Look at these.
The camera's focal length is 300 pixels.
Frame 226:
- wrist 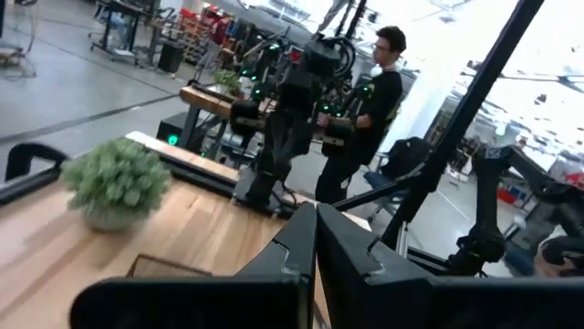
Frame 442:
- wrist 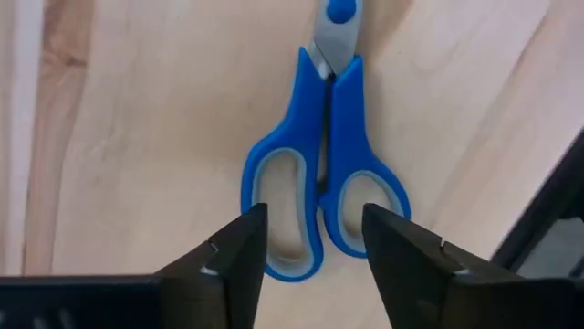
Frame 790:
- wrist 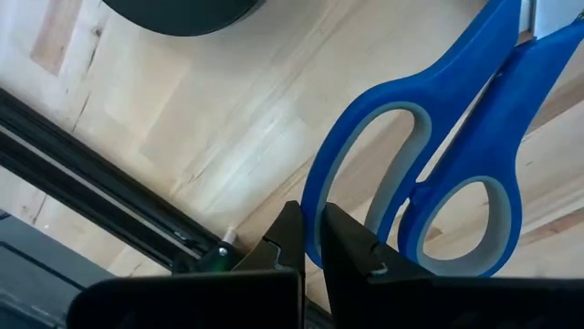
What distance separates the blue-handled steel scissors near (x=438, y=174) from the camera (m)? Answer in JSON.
{"answer_m": 0.106}
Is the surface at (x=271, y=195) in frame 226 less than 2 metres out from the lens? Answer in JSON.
{"answer": true}
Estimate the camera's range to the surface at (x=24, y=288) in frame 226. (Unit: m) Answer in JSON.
{"answer_m": 0.349}
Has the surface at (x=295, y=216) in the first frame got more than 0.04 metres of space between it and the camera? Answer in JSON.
{"answer": true}
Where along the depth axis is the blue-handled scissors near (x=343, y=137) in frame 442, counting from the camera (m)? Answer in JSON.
{"answer_m": 0.115}
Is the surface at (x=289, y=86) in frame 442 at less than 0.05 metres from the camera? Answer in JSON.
{"answer": false}
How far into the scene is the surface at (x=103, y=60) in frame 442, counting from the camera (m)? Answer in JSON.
{"answer_m": 0.107}
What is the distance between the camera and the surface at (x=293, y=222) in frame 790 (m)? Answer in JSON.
{"answer_m": 0.085}
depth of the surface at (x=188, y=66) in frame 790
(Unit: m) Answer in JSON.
{"answer_m": 0.232}
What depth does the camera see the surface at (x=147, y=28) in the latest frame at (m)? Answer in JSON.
{"answer_m": 0.200}
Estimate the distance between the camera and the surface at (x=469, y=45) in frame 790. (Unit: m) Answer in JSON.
{"answer_m": 0.093}
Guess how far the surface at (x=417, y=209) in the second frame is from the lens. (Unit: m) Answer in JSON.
{"answer_m": 0.144}
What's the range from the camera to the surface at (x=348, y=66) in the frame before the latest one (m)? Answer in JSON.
{"answer_m": 0.108}
